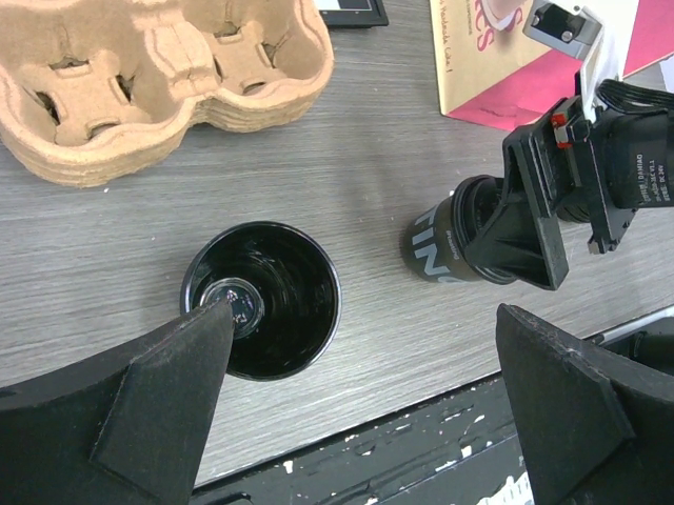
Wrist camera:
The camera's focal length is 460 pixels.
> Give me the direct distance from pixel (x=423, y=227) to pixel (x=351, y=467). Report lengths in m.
Looks like 0.208 m.
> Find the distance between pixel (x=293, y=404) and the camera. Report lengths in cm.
It's roughly 36.4 cm from the lens.
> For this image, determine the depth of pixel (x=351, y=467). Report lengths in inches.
It's roughly 14.8 in from the lens.
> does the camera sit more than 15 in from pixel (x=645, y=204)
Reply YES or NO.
NO
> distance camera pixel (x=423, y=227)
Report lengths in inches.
14.8 in or so.
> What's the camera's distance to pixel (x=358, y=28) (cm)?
Looks like 45.1 cm.
